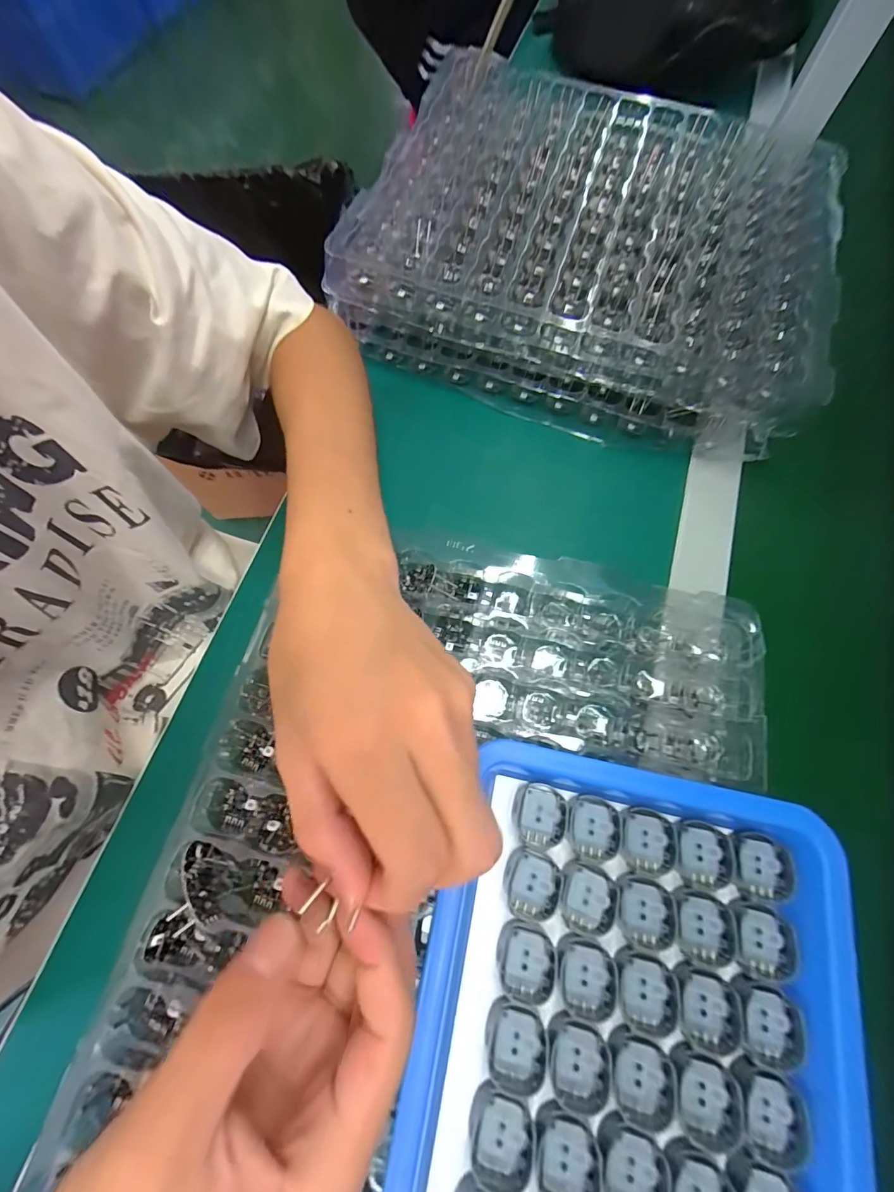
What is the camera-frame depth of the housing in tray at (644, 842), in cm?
20.9
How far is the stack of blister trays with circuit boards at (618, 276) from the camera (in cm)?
38.4
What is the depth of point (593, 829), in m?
0.21
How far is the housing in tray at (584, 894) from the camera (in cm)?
20.0
